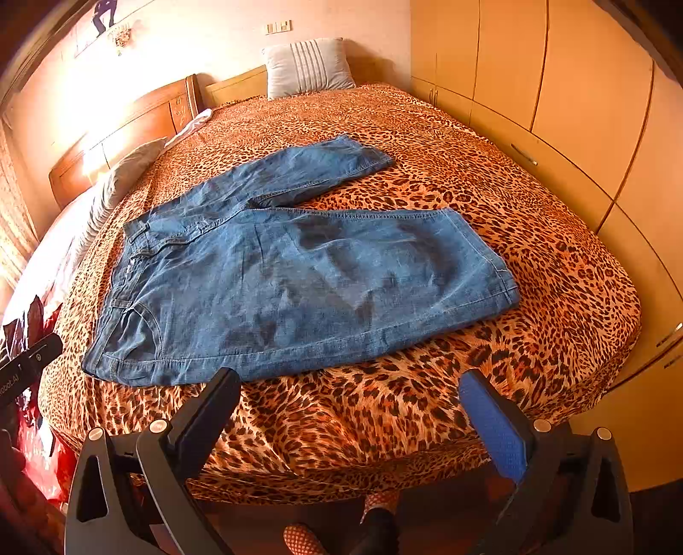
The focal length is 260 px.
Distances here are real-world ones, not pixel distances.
Distance (pixel (509, 322), pixel (377, 109)):
0.85 m
farther item, pixel (153, 136) vs pixel (509, 322):
Pixel (153, 136)
pixel (339, 458) or pixel (351, 383) farther away:
Pixel (351, 383)
distance camera to pixel (453, 402):
0.22 m
distance from pixel (339, 458) to pixel (439, 442):
0.09 m
depth at pixel (377, 109):
0.77 m
range to pixel (439, 442):
0.21 m
pixel (351, 383) ↔ pixel (153, 136) distance:
2.06 m
